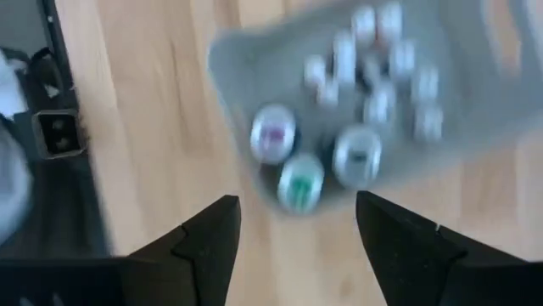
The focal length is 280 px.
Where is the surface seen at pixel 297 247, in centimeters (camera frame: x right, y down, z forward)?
(2.5, 9.7, 28.3)

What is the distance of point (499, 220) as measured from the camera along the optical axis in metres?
0.258

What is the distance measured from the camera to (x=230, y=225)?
85 mm

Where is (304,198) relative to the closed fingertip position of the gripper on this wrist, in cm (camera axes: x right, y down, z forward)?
(1.0, 1.1, 7.2)

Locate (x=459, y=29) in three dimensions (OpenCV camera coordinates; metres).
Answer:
(0.162, -0.108, 0.236)

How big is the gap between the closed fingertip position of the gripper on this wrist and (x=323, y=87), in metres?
0.170

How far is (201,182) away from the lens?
283mm

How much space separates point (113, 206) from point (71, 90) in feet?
0.423

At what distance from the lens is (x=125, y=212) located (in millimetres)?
298

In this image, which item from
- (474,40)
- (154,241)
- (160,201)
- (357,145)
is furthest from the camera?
(160,201)

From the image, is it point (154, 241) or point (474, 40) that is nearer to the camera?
point (154, 241)

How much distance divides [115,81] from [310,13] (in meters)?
0.202

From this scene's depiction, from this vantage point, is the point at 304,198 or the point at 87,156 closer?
the point at 304,198

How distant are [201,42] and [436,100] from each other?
0.224 meters

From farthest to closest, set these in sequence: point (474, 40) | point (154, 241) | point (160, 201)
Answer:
point (160, 201), point (474, 40), point (154, 241)

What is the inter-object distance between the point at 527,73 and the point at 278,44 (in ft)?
0.716

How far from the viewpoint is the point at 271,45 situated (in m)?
0.253

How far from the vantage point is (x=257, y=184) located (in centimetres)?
27.6

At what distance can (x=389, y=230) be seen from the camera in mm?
82

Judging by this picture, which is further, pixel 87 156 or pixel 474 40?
pixel 87 156

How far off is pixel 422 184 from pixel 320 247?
0.386 ft

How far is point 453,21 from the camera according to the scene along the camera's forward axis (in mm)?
235

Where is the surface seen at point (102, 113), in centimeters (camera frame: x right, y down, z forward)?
(-17.7, -4.2, 28.2)

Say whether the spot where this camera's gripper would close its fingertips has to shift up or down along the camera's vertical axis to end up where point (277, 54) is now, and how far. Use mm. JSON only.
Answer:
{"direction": "up", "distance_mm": 110}

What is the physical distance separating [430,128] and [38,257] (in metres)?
0.450

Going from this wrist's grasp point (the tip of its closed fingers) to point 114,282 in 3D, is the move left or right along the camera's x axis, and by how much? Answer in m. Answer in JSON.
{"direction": "left", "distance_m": 0.031}

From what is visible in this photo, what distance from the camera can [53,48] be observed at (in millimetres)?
277
